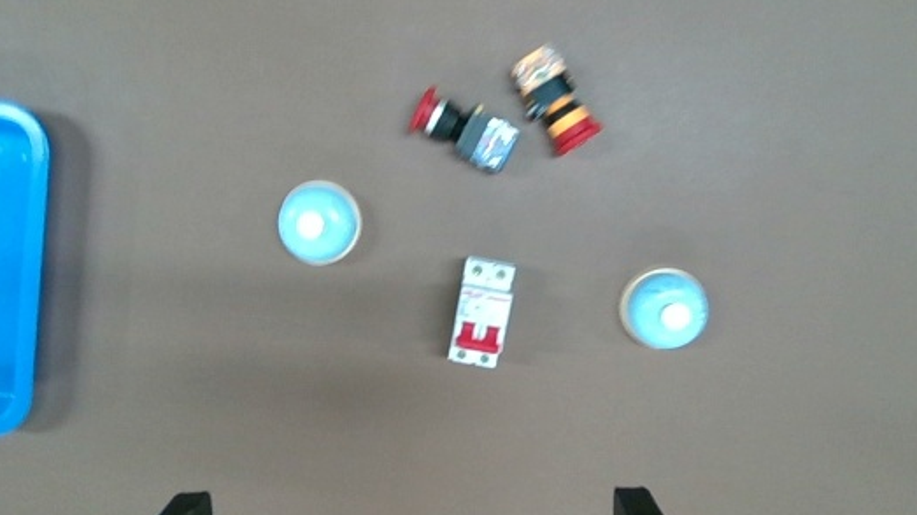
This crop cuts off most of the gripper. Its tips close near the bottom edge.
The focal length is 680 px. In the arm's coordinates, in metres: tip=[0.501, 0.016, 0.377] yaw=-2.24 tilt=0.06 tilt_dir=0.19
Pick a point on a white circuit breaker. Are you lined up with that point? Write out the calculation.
White circuit breaker: pixel (484, 314)
Where the gripper would land: (458, 303)
Offset right in the image ~ 0.019 m
Offset up in the image ~ -0.008 m
Image right, in the arm's axes = (cos(yaw), sin(yaw)) = (cos(-2.24), sin(-2.24)) = (-0.620, -0.784)
Image up, in the arm's axes = (-sin(yaw), cos(yaw)) = (0.784, -0.620)
Move = offset right * image right + offset up * image up = 0.019 * (-0.620, -0.784) + (-0.008) * (0.784, -0.620) = (-0.018, -0.010) m
Goal = tip + move = (0.501, 0.016) + (-0.018, -0.010) = (0.483, 0.006) m
Distance to move = sqrt((-0.018)**2 + (-0.010)**2) = 0.021 m
Lined up (within 0.02 m)? 0.021 >= 0.02, so no
